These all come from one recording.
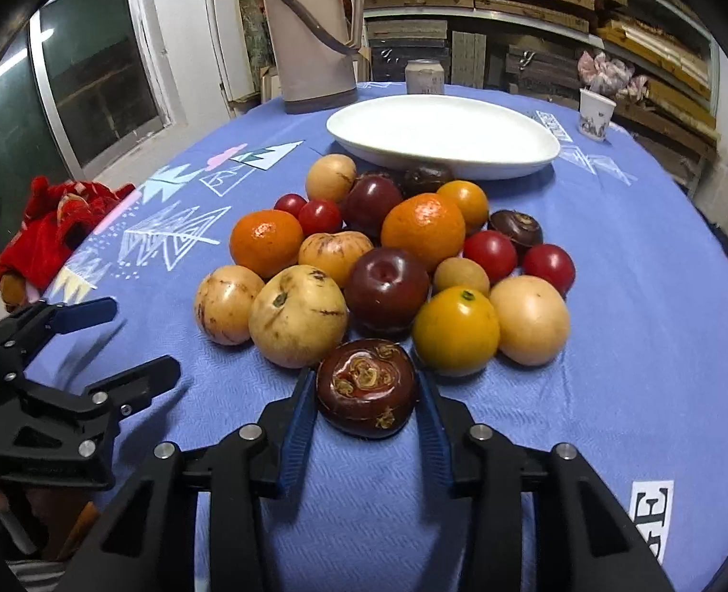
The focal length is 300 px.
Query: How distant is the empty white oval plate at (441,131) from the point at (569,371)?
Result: Approx. 31.5 centimetres
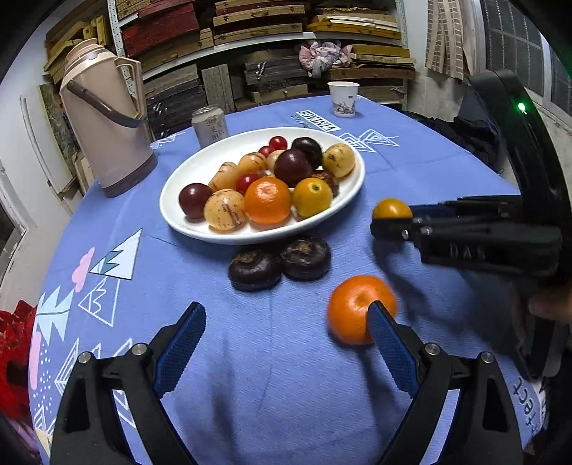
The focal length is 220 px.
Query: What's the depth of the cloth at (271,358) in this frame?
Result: Approx. 14.3 centimetres
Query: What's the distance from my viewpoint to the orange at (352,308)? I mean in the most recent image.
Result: Approx. 12.0 centimetres
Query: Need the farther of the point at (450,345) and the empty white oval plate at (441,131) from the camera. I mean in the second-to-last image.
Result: The empty white oval plate at (441,131)
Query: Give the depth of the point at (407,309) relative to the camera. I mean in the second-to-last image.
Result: Approx. 12.3 centimetres
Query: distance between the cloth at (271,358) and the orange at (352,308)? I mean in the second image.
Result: Approx. 7.0 centimetres
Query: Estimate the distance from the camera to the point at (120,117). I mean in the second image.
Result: Approx. 27.2 centimetres
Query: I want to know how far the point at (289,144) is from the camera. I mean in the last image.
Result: Approx. 33.1 centimetres
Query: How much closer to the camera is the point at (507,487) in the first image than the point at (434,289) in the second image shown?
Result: 10.6 centimetres
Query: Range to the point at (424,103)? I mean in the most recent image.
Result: Approx. 118.0 centimetres
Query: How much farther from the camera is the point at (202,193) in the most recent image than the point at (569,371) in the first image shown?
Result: 10.4 centimetres
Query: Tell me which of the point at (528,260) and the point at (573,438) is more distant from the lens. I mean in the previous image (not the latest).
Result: The point at (528,260)
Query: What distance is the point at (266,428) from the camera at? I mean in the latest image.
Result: Approx. 10.7 centimetres
